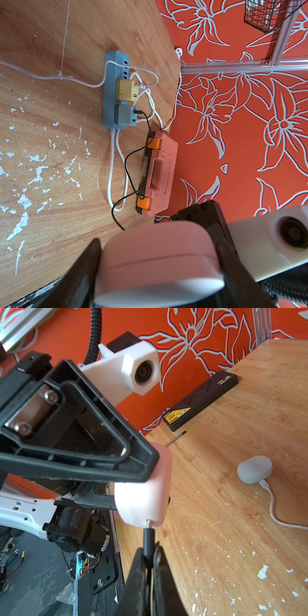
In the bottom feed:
lens-to-pink case at (143, 499) distance - 9.3 centimetres
point (33, 402)-the grey case at (254, 468) closer to camera - Point (33, 402)
distance camera to point (281, 597) - 23.5 centimetres
range the grey case at (254, 468) to point (281, 597) - 18.3 centimetres
distance from camera to point (43, 591) - 44.3 centimetres
point (165, 424) vs point (52, 335) closest - Point (52, 335)
point (19, 412) observed depth - 8.1 centimetres
3D dist the pink case at (143, 499) to point (19, 412) - 7.3 centimetres
